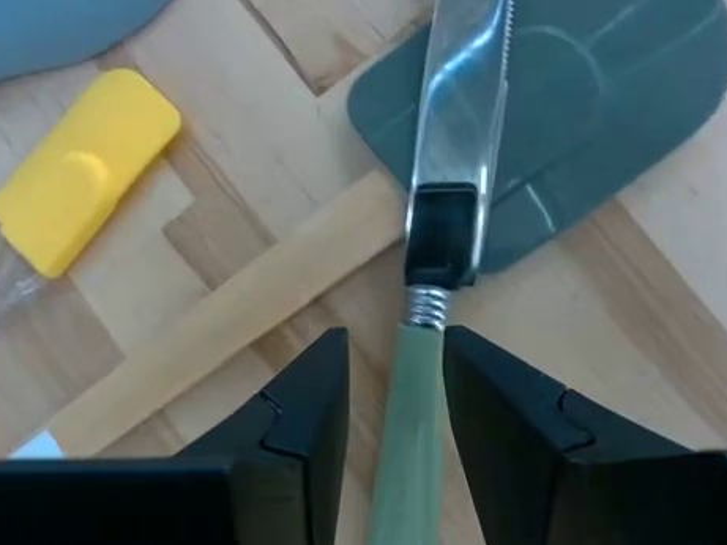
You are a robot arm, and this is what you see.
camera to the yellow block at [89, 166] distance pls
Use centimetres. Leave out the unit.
13.8
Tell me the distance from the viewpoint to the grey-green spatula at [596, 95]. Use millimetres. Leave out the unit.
121
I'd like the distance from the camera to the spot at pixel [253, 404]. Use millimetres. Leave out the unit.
71
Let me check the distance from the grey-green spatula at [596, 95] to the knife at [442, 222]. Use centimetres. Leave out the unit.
4.8
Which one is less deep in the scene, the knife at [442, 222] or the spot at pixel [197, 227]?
knife at [442, 222]
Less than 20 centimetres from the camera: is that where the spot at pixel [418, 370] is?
yep
